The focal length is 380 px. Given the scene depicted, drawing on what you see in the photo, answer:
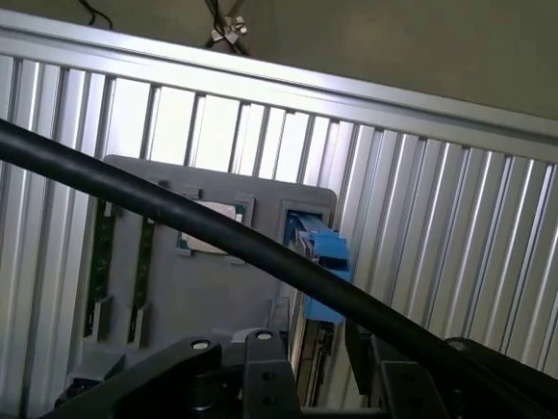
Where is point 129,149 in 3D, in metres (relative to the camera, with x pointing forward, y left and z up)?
(0.334, 0.131, 0.052)

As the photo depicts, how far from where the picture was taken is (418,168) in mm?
339

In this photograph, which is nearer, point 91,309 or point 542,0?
point 91,309

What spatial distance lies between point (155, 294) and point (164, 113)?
0.16m

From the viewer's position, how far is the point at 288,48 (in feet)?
3.72

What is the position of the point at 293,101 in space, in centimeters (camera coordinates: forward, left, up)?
(33.2, -1.3, 9.4)

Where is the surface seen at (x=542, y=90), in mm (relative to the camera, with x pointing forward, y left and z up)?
(1146, -818, 371)

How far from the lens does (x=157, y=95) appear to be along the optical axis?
0.33 metres

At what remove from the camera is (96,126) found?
0.33 metres

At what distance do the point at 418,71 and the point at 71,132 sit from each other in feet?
3.53

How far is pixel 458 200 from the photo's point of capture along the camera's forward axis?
13.34 inches

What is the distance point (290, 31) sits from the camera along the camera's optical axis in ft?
3.71

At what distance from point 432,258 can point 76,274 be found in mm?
324

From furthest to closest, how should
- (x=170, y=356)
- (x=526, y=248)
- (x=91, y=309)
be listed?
(x=526, y=248), (x=91, y=309), (x=170, y=356)

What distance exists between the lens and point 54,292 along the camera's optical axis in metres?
0.35

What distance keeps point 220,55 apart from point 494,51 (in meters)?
1.14

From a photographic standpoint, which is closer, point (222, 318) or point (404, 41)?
point (222, 318)

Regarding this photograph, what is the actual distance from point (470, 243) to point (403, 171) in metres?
0.09

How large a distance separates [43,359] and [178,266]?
6.23 inches

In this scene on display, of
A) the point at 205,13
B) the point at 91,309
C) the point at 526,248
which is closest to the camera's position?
the point at 91,309

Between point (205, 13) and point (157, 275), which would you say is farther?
point (205, 13)

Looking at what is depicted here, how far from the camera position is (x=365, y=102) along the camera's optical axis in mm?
333

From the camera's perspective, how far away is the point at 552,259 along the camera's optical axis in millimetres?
343
